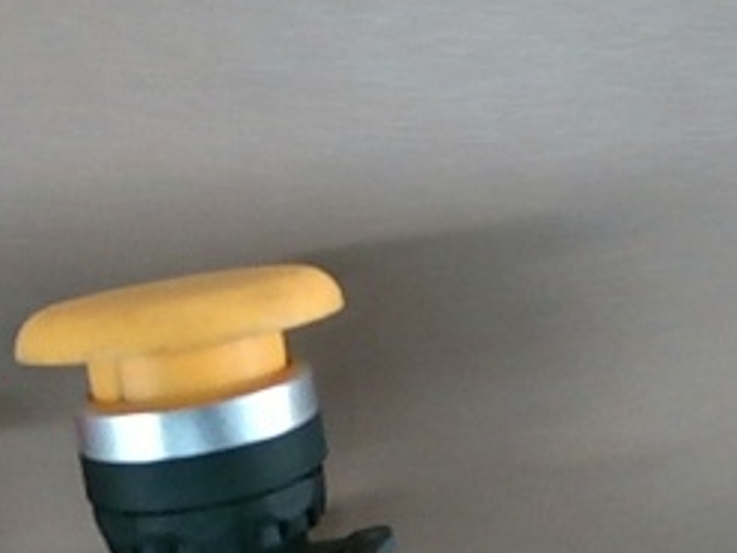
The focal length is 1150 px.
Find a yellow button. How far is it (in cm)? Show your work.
Pixel: (194, 340)
Opposite edges: (54, 365), (332, 314)
Size in pixels = √((332 − 54)² + (365 − 314)²) = 283 px
Real size ≈ 3.3 cm
Depth = focal length × real size ÷ size in pixels = 1150 × 3.3 ÷ 283 = 13.4 cm
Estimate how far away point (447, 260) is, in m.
0.171
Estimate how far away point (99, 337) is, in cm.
13.3
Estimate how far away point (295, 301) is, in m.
0.137
